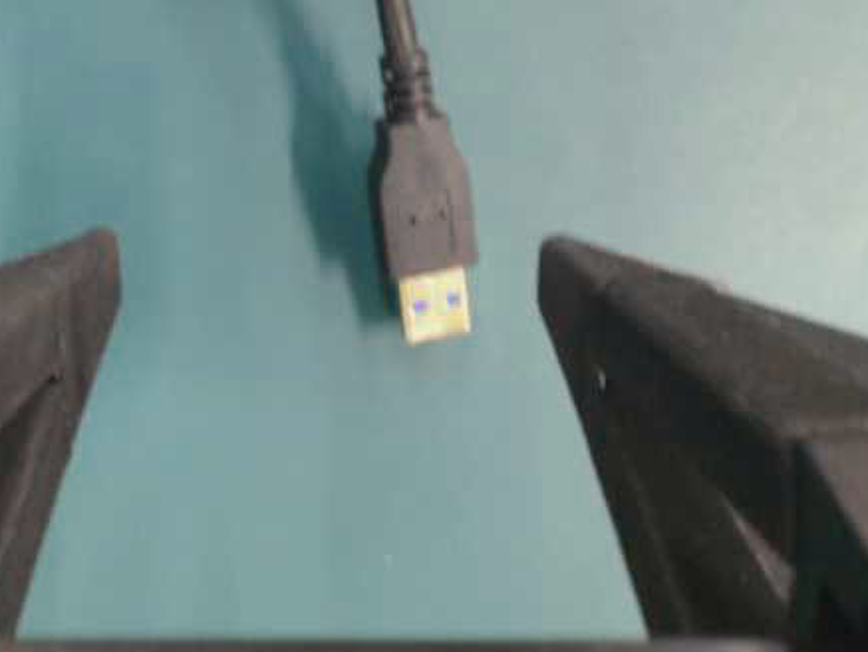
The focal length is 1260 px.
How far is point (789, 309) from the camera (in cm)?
24.4
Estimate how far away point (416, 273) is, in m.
0.214
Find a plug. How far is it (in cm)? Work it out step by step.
Location: (420, 169)
Endpoints: (378, 232), (471, 220)
Apparent size = √((471 − 378)² + (232 − 220)²) = 94 px
Real size ≈ 1.6 cm
Distance = focal length × real size / apparent size = 1260 × 1.6 / 94 = 21.4 cm
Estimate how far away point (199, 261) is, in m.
0.222
